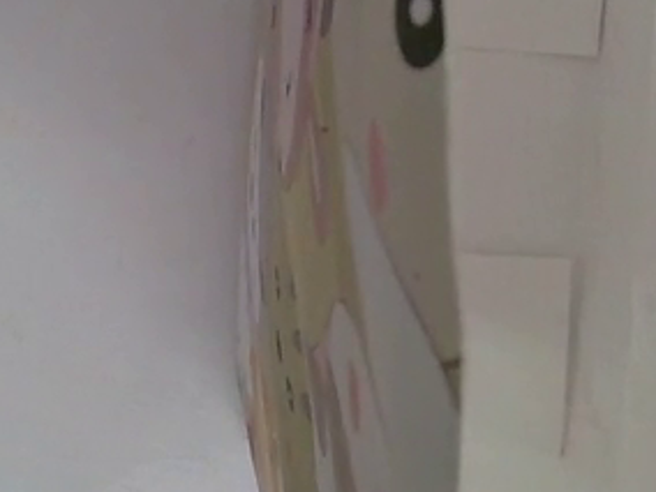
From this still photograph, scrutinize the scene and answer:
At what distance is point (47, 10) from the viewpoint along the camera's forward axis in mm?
298

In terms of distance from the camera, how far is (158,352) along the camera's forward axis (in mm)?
308

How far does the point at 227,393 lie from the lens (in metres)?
0.312

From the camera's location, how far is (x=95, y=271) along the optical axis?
304 mm

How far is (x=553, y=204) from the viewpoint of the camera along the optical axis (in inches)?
12.67

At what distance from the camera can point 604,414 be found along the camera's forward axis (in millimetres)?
327

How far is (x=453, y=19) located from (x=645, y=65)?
7.0cm

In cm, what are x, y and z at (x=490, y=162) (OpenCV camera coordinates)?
(5.6, -2.9, 31.8)

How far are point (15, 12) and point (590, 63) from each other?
7.81 inches

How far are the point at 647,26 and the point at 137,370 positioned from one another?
21.3 cm

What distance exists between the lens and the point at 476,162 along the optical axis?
318 millimetres

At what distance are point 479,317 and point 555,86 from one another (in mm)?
84

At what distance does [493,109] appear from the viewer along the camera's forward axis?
318mm

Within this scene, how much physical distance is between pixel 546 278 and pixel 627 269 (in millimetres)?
29

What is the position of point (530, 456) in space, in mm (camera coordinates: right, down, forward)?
(70, 73, 325)

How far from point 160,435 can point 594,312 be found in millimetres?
156

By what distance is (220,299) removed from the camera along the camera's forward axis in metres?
0.310

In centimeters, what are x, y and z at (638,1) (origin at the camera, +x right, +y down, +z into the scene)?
(10.8, -8.6, 32.2)
